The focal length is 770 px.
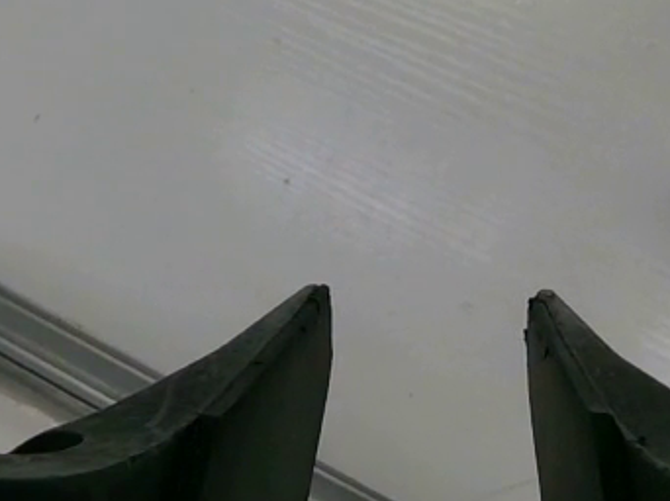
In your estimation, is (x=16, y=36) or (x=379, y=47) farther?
(x=16, y=36)

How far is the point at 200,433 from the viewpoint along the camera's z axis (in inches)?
3.31

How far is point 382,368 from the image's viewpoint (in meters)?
0.362

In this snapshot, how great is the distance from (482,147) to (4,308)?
1.011ft

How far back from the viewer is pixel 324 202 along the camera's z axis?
0.346m

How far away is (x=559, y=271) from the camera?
0.304 meters

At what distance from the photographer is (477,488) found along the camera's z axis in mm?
360

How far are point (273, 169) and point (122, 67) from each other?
90 mm

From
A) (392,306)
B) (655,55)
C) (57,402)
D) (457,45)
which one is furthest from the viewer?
(57,402)

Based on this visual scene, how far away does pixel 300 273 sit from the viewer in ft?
1.198

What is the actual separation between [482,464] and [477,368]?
0.161ft

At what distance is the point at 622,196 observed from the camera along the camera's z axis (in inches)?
11.08

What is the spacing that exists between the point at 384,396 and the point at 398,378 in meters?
0.013

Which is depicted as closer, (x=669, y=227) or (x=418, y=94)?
(x=669, y=227)

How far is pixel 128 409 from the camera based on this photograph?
94mm

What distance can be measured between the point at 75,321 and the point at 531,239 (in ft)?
0.874

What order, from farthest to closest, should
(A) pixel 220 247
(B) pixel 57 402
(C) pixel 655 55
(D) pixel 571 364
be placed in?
(B) pixel 57 402
(A) pixel 220 247
(C) pixel 655 55
(D) pixel 571 364

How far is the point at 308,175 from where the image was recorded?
0.345m

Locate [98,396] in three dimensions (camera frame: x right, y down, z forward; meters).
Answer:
(-0.131, 0.082, 0.463)

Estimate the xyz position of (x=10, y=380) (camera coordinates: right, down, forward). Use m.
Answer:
(-0.189, 0.076, 0.492)

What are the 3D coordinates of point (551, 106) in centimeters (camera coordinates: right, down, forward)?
(8.2, -5.5, 28.3)

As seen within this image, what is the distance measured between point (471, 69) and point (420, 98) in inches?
0.99
